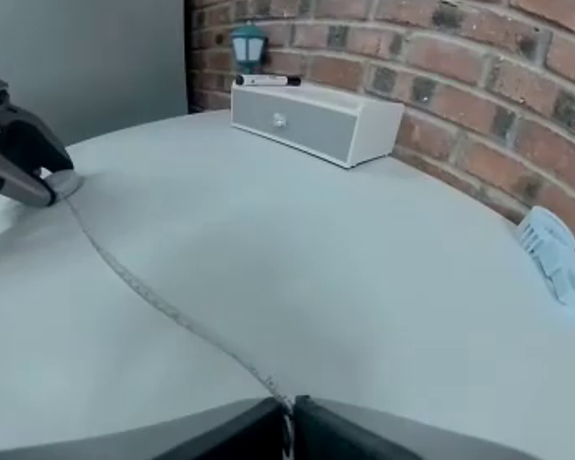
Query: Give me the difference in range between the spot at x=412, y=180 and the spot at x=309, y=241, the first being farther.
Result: about 5.4 inches
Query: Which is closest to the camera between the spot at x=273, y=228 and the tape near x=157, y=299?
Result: the tape near x=157, y=299
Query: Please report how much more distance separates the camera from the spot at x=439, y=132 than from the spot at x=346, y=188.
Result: about 2.3 inches
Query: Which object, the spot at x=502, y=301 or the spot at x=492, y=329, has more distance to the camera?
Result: the spot at x=502, y=301
